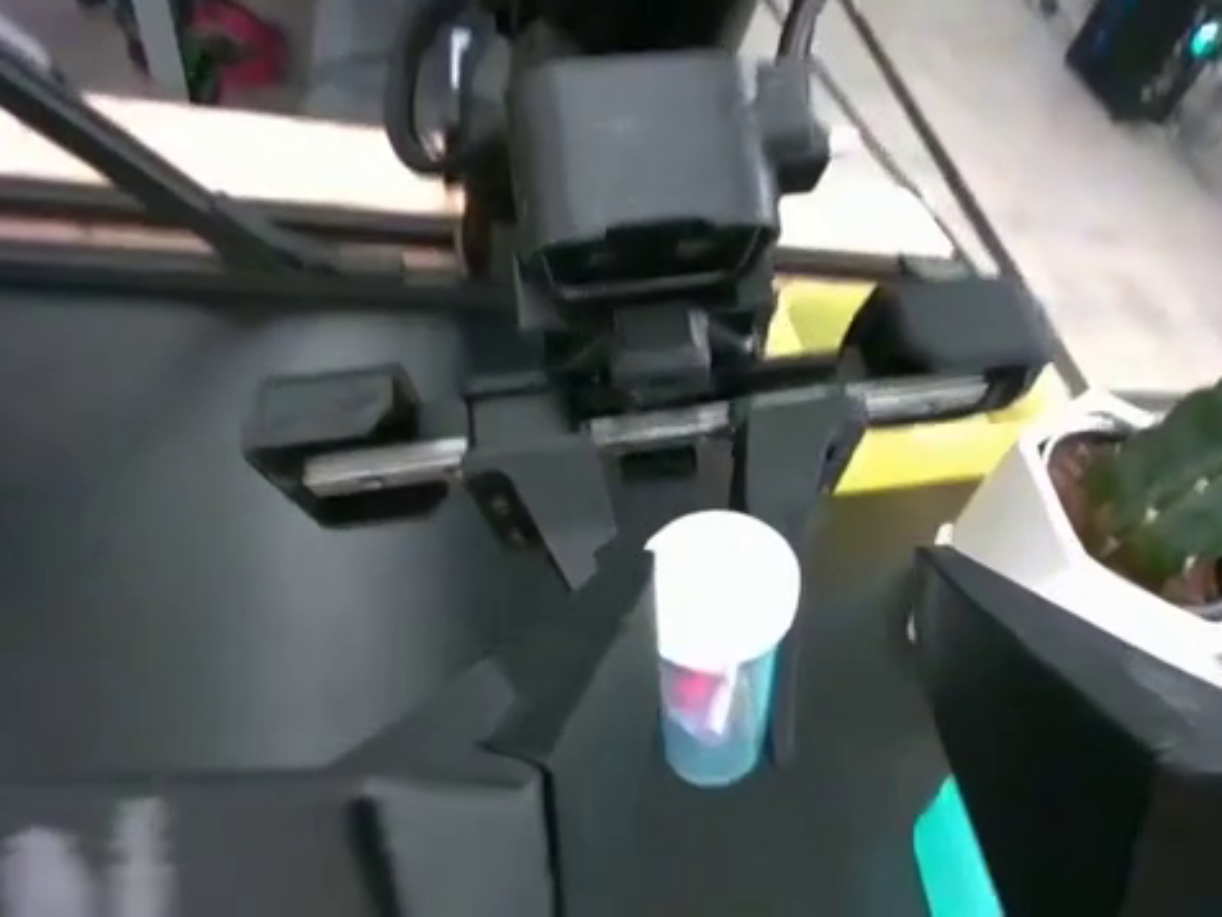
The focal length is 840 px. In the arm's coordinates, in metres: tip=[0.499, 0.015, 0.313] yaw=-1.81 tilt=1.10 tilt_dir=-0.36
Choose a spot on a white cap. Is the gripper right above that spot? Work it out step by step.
White cap: at (725, 561)
Spot straight below the gripper: (748, 686)
Error right in the image ≈ -0.006 m
Error up in the image ≈ 0.016 m
Image right, in the arm's axes = (cos(yaw), sin(yaw)) = (cos(-1.81), sin(-1.81)) = (-0.237, -0.972)
Image up, in the arm's axes = (-sin(yaw), cos(yaw)) = (0.972, -0.237)
Move = error right × image right + error up × image up = -0.006 × (-0.237, -0.972) + 0.016 × (0.972, -0.237) = (0.017, 0.002) m
Target = tip + move = (0.499, 0.015) + (0.017, 0.002) = (0.516, 0.017) m
Length of the move = √(0.017² + 0.002²) = 0.017 m
Lined up (within 0.02 m)? 0.017 < 0.02, so yes
